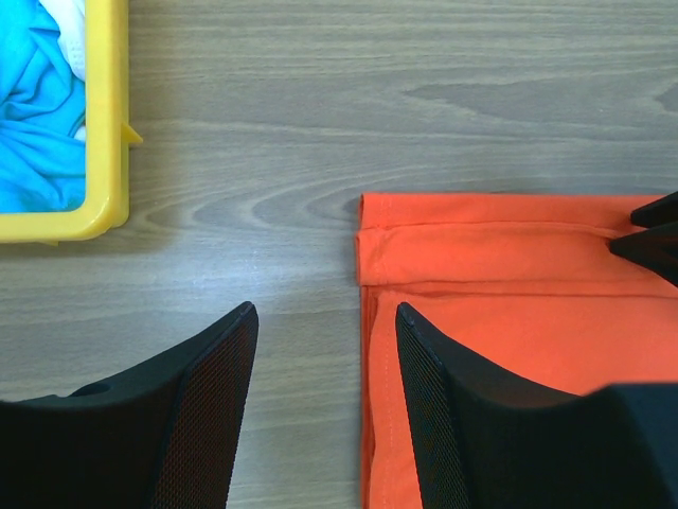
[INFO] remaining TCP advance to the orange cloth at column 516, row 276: 8.2 cm
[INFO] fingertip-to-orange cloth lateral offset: right: 11.9 cm
